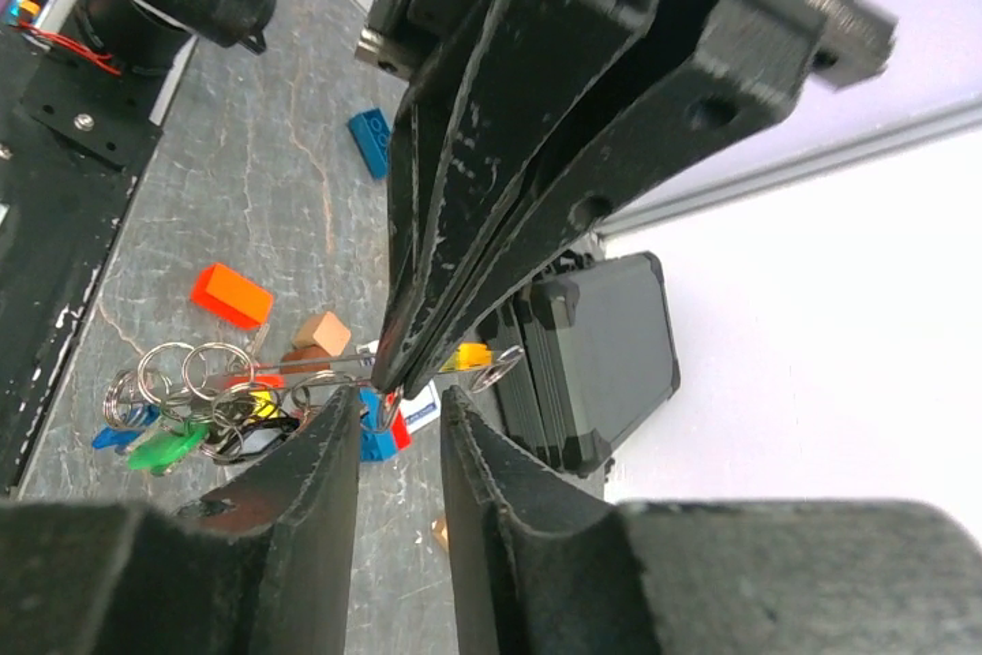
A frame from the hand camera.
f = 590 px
Q1. How far into the scene is the orange block at (227, 292), counting from the camera? [cm] Digits only.
A1. 41.8

Q2. Length of the orange block at (227, 292)? [cm] Digits only.
A2. 5.5

Q3. Do you know how wide the orange block at (227, 292) is? [cm] Digits only.
A3. 3.2

